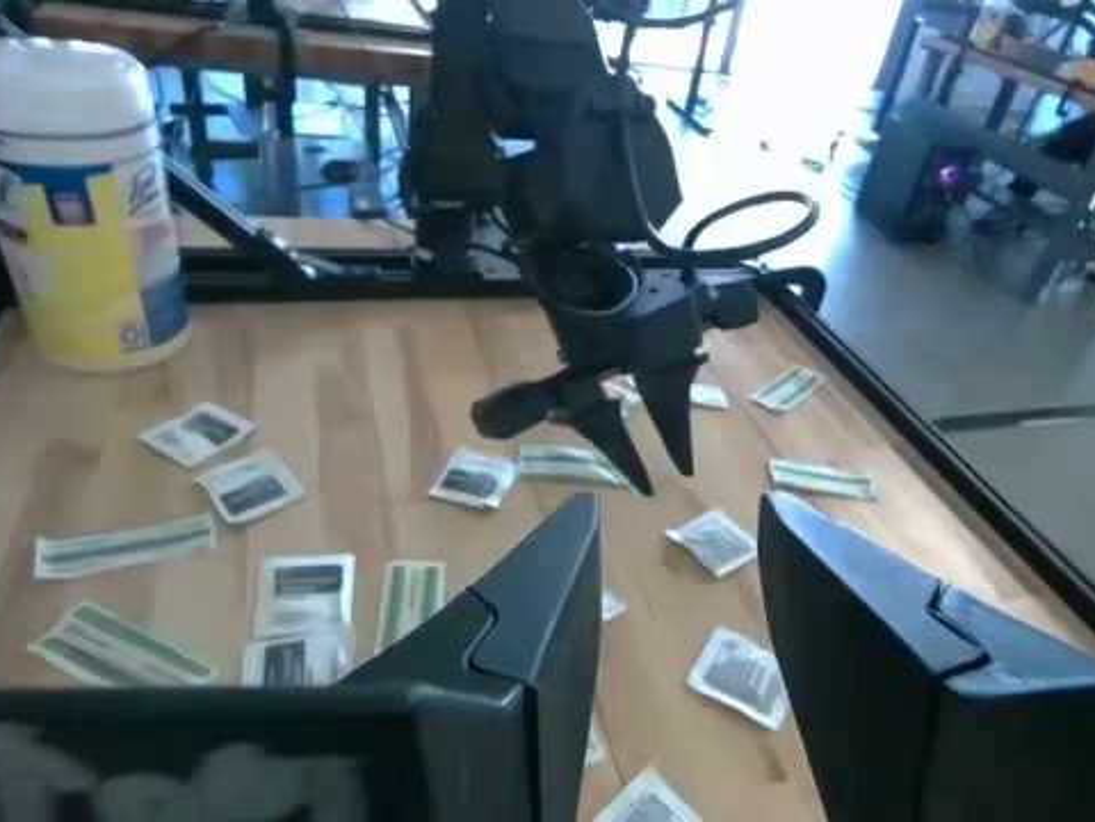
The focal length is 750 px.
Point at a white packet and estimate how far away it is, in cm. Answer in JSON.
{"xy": [480, 476], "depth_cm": 53.7}
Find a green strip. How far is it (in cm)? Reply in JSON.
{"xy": [90, 615], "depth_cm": 39.5}
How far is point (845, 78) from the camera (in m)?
4.598
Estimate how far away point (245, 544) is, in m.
0.451
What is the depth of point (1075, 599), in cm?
52.9
